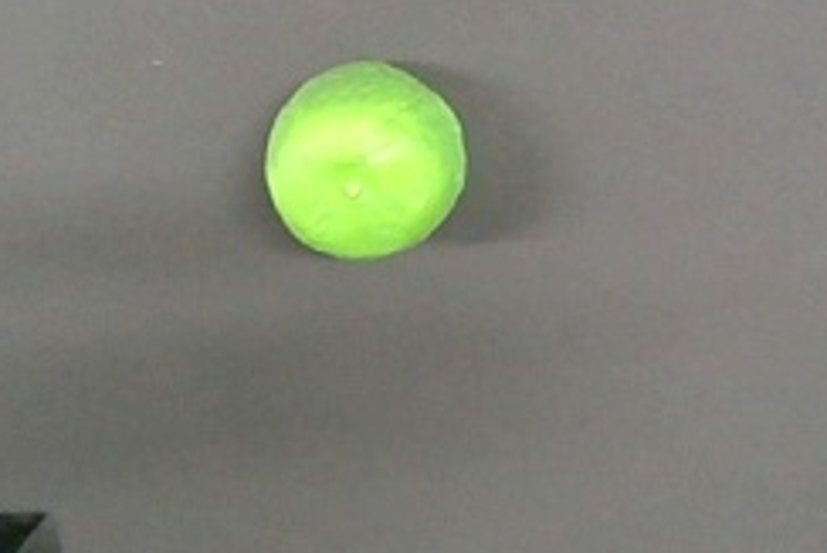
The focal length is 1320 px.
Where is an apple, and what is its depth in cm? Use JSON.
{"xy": [360, 161], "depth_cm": 47.8}
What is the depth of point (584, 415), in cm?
57.2
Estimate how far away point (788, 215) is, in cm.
55.1
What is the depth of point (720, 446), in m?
0.573
